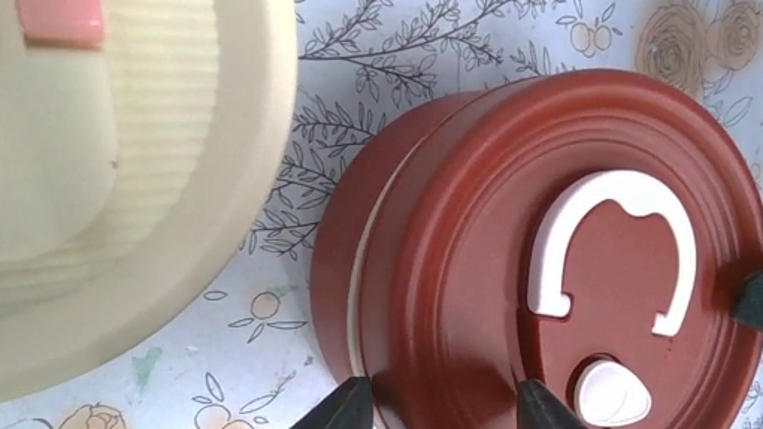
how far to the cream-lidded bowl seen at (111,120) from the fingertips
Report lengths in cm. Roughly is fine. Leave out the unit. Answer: 9
